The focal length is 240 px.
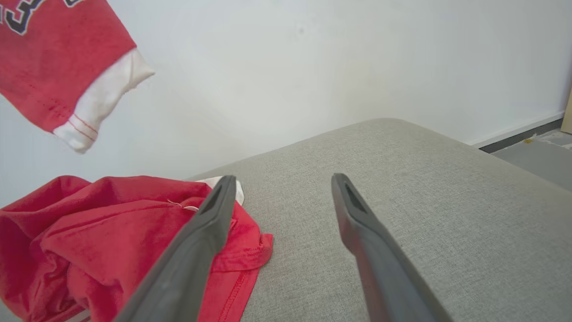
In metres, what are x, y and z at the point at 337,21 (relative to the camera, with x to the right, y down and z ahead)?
(0.125, -0.340, 0.567)

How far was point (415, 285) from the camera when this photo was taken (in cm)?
6.0

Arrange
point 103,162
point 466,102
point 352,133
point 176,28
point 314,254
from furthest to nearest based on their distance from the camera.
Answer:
point 466,102
point 103,162
point 176,28
point 352,133
point 314,254

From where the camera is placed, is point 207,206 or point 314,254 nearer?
point 207,206

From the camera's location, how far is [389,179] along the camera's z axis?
0.302m

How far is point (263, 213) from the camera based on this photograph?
0.989 feet

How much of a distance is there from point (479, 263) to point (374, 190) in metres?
0.122

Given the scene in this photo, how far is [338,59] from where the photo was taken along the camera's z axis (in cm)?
60.2

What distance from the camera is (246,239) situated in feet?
0.783

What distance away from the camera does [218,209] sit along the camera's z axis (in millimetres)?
89

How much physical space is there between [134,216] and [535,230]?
0.353m

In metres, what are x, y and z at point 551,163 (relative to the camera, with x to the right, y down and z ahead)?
(0.887, 0.010, 0.739)

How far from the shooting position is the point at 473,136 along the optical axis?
2.556 feet

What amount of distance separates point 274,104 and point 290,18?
0.669 ft

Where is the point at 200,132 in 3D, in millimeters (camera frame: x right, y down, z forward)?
(-219, -74, 614)

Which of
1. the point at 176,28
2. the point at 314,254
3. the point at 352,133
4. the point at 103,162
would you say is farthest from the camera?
the point at 103,162

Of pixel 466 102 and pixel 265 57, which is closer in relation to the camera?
pixel 265 57

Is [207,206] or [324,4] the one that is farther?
[324,4]

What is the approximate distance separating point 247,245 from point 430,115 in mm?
715

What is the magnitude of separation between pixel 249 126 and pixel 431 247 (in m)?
0.506

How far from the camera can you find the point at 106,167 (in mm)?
607

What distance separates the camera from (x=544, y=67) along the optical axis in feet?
2.377

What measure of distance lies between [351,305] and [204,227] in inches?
6.39
